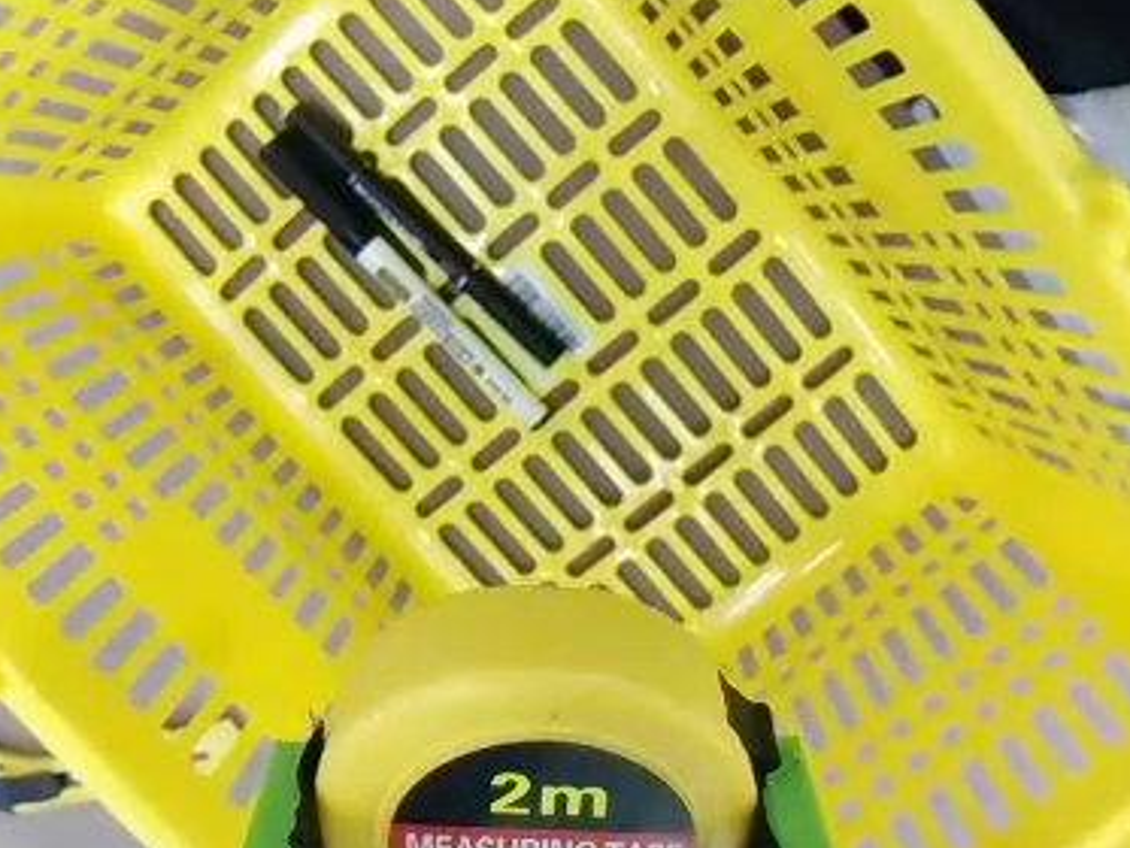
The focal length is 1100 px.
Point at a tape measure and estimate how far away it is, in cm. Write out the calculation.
Position in the image: (534, 785)
Edges: (316, 775), (752, 775)
Apparent span = 752 - 316 = 436 px
True span ≈ 5.0 cm
Distance = focal length × true span / apparent span = 1100 × 5.0 / 436 = 12.6 cm
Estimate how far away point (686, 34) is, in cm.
31.5
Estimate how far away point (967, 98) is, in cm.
19.5
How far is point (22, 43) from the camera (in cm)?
25.5
